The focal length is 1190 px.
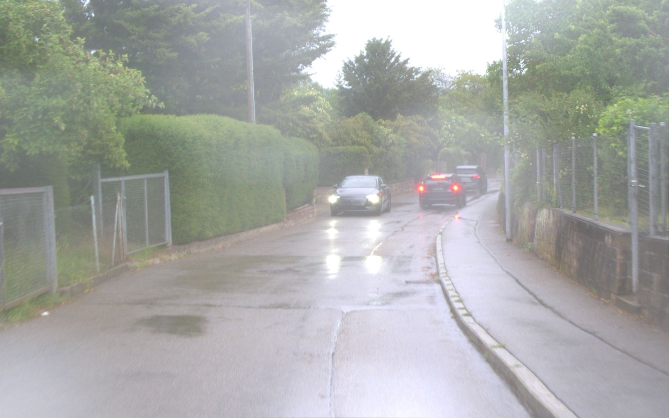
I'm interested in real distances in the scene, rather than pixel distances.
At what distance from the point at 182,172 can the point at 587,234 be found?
10.3m

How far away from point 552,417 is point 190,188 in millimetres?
17116

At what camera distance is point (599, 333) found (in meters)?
10.8

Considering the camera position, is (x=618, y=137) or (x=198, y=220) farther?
(x=198, y=220)

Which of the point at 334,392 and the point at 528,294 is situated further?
the point at 528,294

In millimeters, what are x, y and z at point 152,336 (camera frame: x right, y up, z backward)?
(-1715, -1245, -11355)

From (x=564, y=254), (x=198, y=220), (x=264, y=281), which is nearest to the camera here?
(x=264, y=281)

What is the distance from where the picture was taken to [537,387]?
27.1 ft

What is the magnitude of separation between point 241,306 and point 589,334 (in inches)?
184

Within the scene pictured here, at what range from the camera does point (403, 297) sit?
49.6 feet

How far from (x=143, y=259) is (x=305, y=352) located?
32.7 ft

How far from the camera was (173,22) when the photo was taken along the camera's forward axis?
3787 centimetres

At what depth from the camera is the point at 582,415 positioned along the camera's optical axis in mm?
7207

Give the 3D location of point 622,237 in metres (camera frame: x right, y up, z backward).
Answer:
(3.25, -0.37, -13.34)

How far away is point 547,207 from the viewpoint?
21.3 m

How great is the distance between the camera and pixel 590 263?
15477mm

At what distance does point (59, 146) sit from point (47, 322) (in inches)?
344

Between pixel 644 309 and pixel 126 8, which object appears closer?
pixel 644 309

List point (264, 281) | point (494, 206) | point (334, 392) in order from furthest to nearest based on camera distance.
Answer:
point (494, 206) > point (264, 281) > point (334, 392)

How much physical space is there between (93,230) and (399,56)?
49659 mm

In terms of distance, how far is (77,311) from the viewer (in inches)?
519

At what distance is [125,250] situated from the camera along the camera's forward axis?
19372 millimetres

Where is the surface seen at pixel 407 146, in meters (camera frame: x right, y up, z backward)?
(3.93, 3.05, -62.40)
